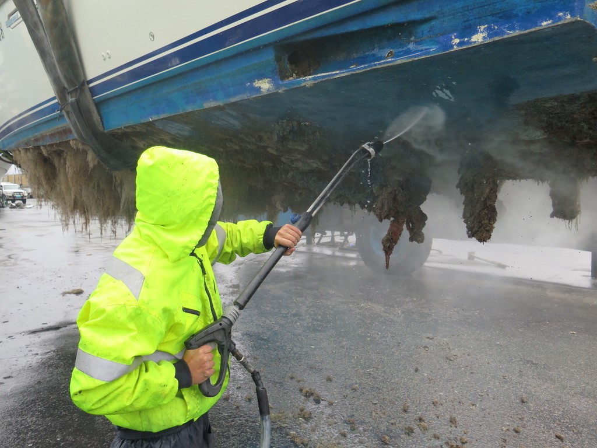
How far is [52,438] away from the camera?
2.14 m

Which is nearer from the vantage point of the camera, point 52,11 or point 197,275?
point 197,275

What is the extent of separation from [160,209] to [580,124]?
4.74ft

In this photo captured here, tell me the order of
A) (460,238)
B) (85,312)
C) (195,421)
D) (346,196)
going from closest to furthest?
(85,312) < (195,421) < (346,196) < (460,238)

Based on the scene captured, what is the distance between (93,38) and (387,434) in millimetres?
2540

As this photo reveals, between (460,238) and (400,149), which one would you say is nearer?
(400,149)

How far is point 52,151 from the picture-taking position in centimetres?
319

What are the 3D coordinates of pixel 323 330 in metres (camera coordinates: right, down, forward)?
(0.22, 0.94, 3.58)

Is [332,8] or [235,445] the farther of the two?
[235,445]

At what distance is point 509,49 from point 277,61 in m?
0.73

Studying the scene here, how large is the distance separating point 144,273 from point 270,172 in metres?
1.50

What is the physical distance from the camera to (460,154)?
1.80 meters

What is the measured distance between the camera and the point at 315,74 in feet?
4.48

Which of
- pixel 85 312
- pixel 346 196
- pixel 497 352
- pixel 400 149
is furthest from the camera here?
pixel 497 352

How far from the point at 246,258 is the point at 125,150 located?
4813 mm

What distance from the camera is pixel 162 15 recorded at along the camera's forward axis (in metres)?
1.65

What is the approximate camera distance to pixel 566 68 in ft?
3.71

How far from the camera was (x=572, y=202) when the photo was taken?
1975 mm

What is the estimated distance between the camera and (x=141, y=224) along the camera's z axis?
1.17m

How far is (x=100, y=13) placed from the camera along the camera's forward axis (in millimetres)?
1956

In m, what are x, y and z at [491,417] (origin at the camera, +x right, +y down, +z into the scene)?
(1.07, 1.07, 2.23)

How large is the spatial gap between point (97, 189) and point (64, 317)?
1544mm

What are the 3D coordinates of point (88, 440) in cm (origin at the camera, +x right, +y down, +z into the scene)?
(-110, 114, 212)
